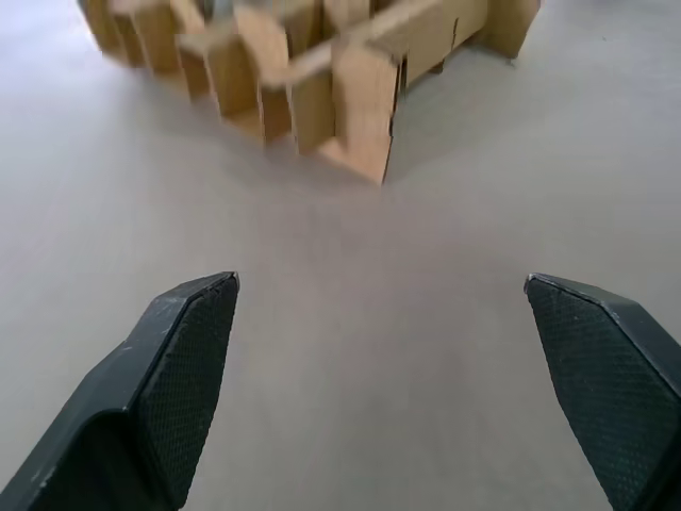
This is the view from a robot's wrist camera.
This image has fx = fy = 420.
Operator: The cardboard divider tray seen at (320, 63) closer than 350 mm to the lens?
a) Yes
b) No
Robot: a) Yes
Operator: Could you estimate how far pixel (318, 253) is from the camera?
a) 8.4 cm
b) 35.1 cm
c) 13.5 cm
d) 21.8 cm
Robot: c) 13.5 cm
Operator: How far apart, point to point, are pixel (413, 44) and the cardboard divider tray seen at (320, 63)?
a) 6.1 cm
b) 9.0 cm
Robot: a) 6.1 cm
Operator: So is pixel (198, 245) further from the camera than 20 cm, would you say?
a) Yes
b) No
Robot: b) No
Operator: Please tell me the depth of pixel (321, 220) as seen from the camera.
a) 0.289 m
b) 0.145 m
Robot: b) 0.145 m
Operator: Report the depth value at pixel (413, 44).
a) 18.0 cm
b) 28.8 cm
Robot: a) 18.0 cm
